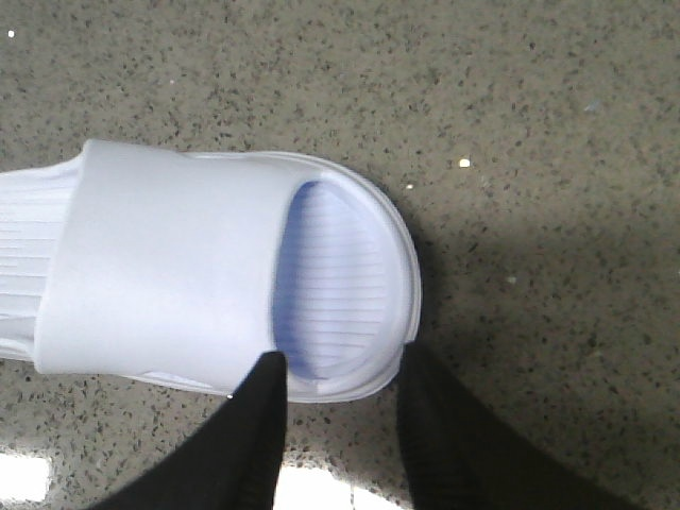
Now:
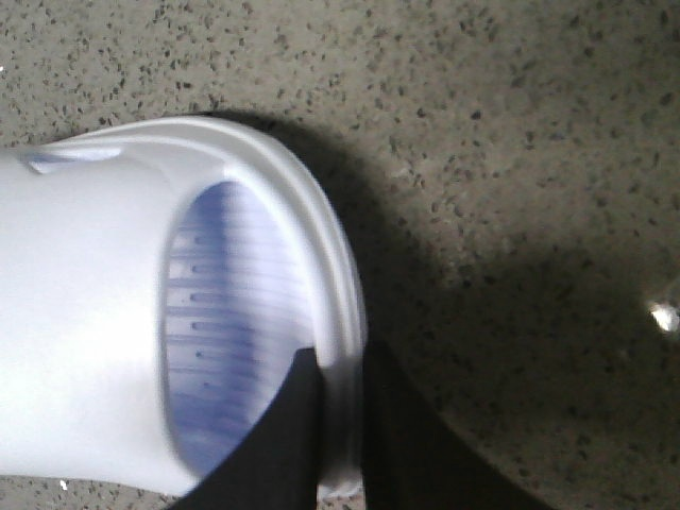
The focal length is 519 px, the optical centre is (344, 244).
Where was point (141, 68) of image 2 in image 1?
[194, 122]
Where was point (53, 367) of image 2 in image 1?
[142, 270]
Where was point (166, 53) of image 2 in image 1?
[214, 113]
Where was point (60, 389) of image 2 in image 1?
[145, 284]
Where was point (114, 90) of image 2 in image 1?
[169, 135]
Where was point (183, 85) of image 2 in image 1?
[225, 132]
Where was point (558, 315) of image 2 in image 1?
[471, 258]
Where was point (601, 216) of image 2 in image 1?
[491, 200]
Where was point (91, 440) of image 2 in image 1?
[165, 319]
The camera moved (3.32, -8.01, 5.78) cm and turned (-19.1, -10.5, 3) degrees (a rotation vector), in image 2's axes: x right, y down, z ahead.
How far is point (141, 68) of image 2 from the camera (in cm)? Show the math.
Match in image 1: (194, 122)
Lens distortion: small
With the camera's turn undone = (194, 122) rotated by (19.1, 10.5, -3) degrees = (268, -68)
Shift in y = -68 − 68 = -136 px
Pixels from centre = -68 − 244 = -312 px
Depth = (focal length × move down − pixels from centre × move ahead) ÷ shift = (519 × (-8.01) − (-312) × 5.78) ÷ (-136) = (-4157.19 − (-1803.36)) ÷ (-136) = -2353.83 ÷ (-136) = 17.3 cm
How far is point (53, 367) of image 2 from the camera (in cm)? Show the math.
Match in image 1: (142, 270)
Lens distortion: small
With the camera's turn undone = (142, 270) rotated by (19.1, 10.5, -3) degrees = (238, 104)
Shift in y = 104 − 367 = -263 px
Pixels from centre = 104 − 244 = -140 px
Depth = (focal length × move down − pixels from centre × move ahead) ÷ shift = (519 × (-8.01) − (-140) × 5.78) ÷ (-263) = (-4157.19 − (-809.2)) ÷ (-263) = -3347.99 ÷ (-263) = 12.7 cm
